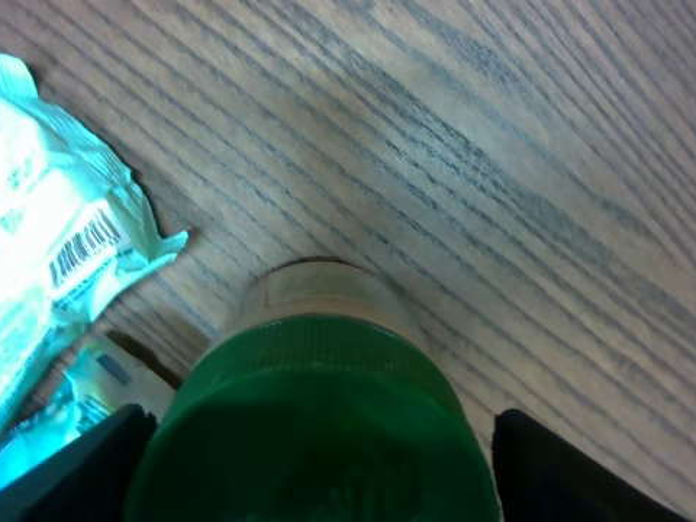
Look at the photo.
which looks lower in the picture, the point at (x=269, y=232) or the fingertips the fingertips
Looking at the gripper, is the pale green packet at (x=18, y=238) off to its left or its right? left
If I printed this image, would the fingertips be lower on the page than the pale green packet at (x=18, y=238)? yes
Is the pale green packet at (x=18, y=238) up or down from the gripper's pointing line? up
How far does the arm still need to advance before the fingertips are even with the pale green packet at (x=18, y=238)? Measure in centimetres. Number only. 5
